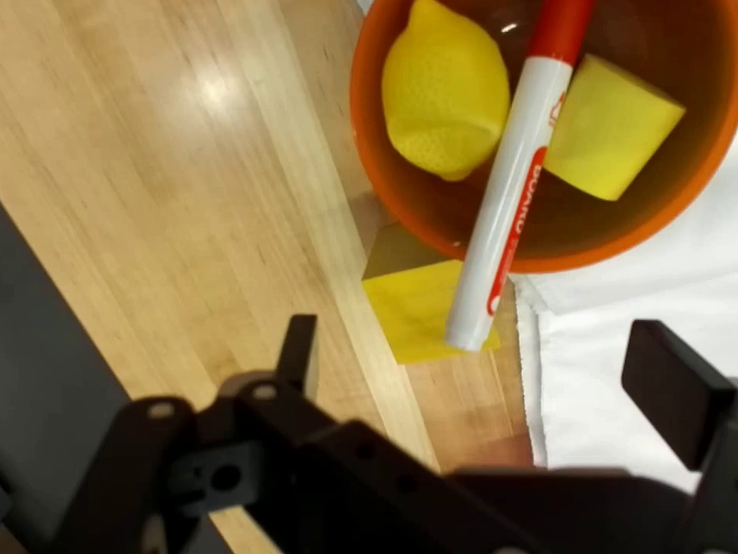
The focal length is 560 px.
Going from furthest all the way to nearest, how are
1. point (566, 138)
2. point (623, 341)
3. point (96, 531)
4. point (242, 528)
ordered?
point (242, 528) → point (623, 341) → point (566, 138) → point (96, 531)

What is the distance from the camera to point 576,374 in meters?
0.31

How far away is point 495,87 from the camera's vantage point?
0.589 feet

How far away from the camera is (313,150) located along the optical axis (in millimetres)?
272

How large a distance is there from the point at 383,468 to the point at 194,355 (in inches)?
11.91

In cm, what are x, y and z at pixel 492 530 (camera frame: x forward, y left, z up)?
(7.1, -1.6, -3.2)

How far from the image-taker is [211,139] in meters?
0.28

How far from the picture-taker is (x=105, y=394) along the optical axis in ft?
6.22

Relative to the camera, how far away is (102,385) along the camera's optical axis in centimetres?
187.4

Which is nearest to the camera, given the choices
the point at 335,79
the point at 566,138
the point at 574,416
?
the point at 566,138

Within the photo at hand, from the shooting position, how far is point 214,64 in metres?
0.26

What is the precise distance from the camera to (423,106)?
0.18 m

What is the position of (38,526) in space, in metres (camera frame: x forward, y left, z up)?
(2.507, 1.466, -1.106)

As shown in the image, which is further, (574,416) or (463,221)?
(574,416)

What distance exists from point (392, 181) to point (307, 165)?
0.09 m

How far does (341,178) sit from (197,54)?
86 mm

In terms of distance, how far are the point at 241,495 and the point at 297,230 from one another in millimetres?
197

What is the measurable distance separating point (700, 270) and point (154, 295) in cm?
29.6

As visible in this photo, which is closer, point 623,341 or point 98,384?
point 623,341

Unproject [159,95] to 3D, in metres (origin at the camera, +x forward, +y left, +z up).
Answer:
(0.272, 0.101, 0.088)

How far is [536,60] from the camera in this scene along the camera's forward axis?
0.569 ft

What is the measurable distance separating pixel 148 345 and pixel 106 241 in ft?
0.25
